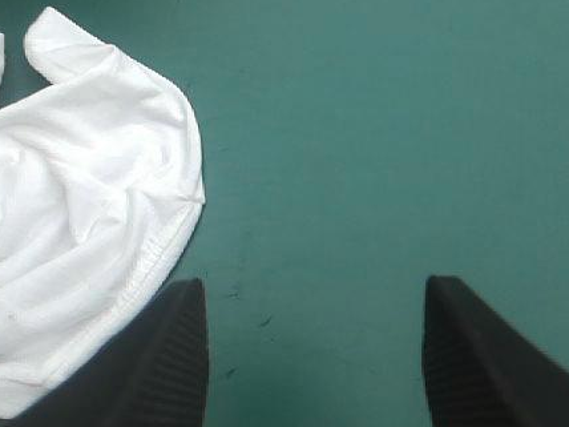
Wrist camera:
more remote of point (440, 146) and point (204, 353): point (440, 146)
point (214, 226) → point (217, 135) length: 58 millimetres
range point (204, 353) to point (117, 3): 354 millimetres
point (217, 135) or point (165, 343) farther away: point (217, 135)
